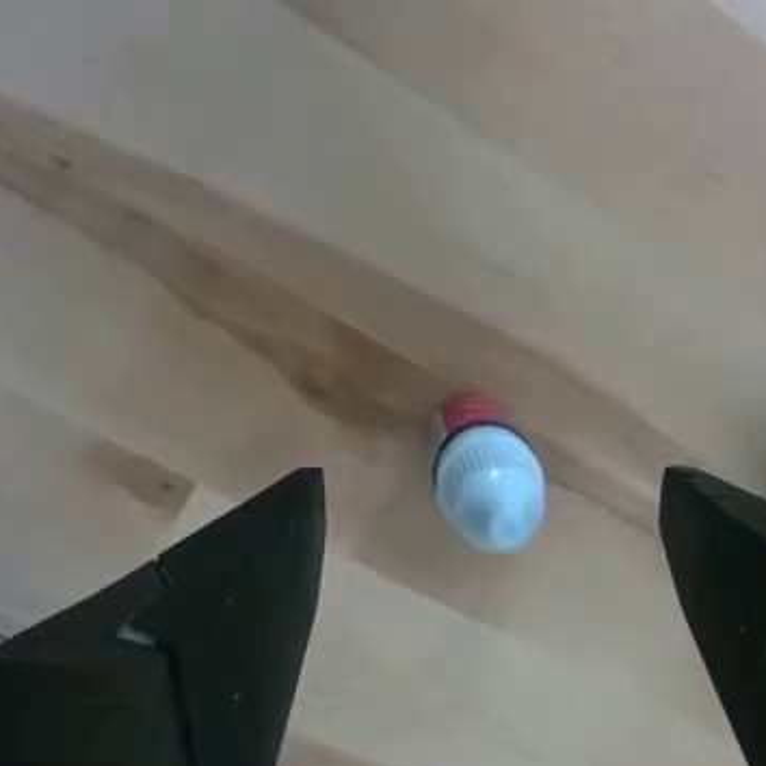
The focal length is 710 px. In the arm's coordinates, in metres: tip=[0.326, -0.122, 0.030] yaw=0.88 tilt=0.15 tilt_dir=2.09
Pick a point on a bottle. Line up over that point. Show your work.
Bottle: pixel (485, 468)
Where the gripper would land: (510, 510)
Offset right in the image ≈ -0.004 m
Offset up in the image ≈ 0.006 m
Image right, in the arm's axes = (cos(yaw), sin(yaw)) = (cos(0.88), sin(0.88)) = (0.637, 0.771)
Image up, in the arm's axes = (-sin(yaw), cos(yaw)) = (-0.771, 0.637)
Move = offset right × image right + offset up × image up = -0.004 × (0.637, 0.771) + 0.006 × (-0.771, 0.637) = (-0.007, 0.001) m
Goal = tip + move = (0.326, -0.122) + (-0.007, 0.001) = (0.319, -0.121) m
Distance to move = √((-0.007)² + 0.001²) = 0.007 m
Lined up to begin with (within 0.02 m)? 0.007 < 0.02, so yes
